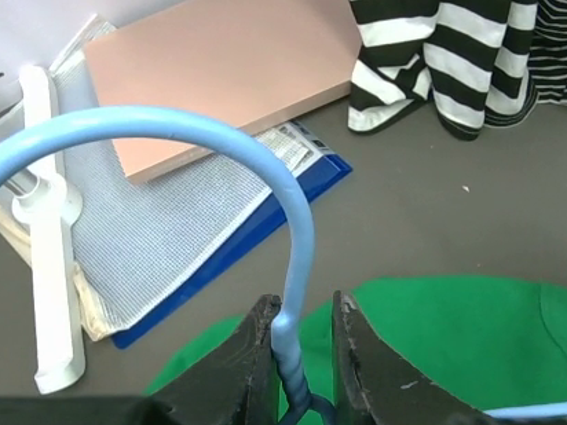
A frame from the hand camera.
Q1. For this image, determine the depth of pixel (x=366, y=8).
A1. 17 inches

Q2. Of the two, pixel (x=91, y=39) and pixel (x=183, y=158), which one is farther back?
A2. pixel (x=91, y=39)

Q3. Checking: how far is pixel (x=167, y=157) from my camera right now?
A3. 18 inches

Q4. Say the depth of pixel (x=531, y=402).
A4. 12 inches

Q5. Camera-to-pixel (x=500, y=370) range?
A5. 13 inches

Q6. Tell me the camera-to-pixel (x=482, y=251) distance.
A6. 16 inches

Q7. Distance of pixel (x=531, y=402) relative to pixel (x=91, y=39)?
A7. 22 inches

